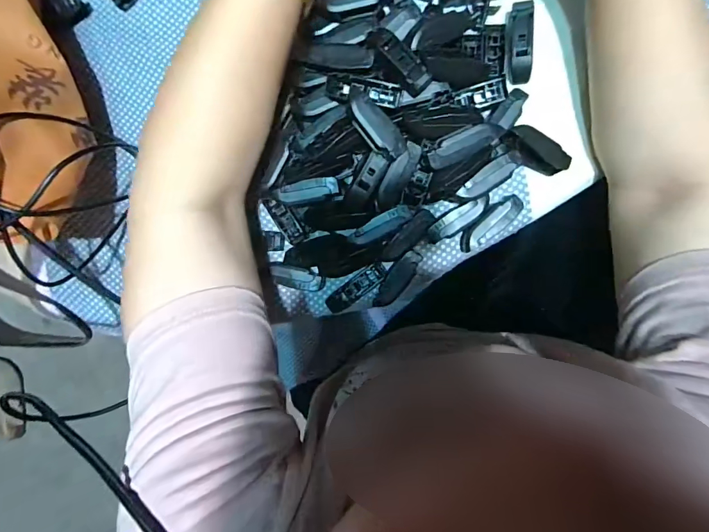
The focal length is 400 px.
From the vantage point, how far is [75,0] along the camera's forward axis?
0.35m

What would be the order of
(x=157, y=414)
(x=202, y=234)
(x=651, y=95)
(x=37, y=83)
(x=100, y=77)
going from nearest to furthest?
(x=157, y=414) → (x=202, y=234) → (x=651, y=95) → (x=37, y=83) → (x=100, y=77)

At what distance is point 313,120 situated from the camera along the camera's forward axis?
0.31 m

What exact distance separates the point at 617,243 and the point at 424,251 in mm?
144

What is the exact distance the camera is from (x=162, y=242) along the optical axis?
230 millimetres

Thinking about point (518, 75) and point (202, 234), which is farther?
point (518, 75)

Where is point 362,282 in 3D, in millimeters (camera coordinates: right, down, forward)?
(7, 14, 332)

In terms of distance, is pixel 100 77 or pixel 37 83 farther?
pixel 100 77

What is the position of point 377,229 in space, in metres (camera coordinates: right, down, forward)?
(0.018, -0.028, 0.303)

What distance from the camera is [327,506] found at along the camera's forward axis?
23.6 cm

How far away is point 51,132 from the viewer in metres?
0.29

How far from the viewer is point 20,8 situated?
0.953 feet

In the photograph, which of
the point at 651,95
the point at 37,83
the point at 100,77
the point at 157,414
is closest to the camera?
the point at 157,414

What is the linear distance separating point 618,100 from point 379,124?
16.4 centimetres

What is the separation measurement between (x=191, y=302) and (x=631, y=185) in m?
0.30

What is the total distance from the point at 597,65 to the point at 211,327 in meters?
0.30

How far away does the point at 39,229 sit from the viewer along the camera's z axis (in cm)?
29.4

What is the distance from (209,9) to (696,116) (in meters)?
0.30

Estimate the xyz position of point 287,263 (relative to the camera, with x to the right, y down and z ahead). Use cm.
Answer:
(-5.6, -0.2, 33.5)

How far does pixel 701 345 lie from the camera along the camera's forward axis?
0.717ft

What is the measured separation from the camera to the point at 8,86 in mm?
267

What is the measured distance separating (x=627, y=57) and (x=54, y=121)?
0.40 m

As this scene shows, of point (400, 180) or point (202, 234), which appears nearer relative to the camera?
point (202, 234)
